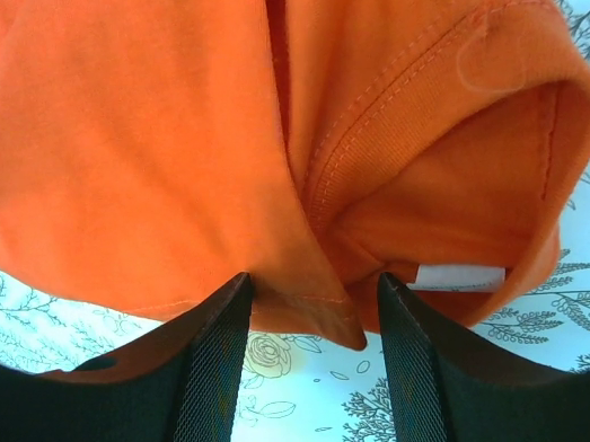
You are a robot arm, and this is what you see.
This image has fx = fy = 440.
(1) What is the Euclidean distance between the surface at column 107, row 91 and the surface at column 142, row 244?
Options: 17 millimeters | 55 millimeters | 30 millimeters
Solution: 55 millimeters
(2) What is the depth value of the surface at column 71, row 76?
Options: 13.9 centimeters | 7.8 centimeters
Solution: 13.9 centimeters
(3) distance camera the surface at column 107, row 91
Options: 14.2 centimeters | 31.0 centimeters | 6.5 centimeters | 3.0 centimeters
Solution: 14.2 centimeters
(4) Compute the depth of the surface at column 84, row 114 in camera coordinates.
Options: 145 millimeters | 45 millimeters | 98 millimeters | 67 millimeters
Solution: 145 millimeters
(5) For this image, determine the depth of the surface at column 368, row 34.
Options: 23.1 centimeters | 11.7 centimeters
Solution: 11.7 centimeters
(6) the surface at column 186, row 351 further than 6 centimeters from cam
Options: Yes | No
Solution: Yes
